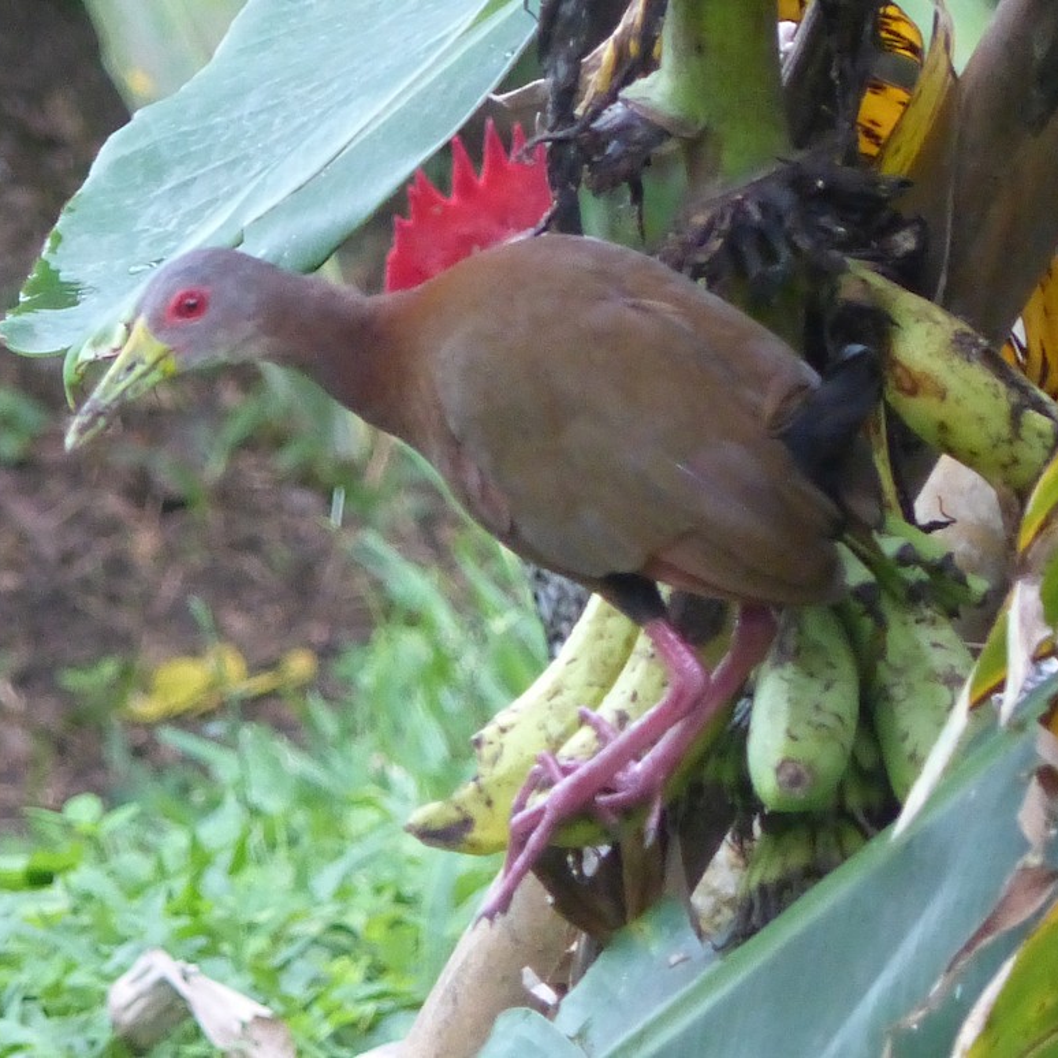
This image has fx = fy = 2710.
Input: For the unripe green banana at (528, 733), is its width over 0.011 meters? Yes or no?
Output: Yes.
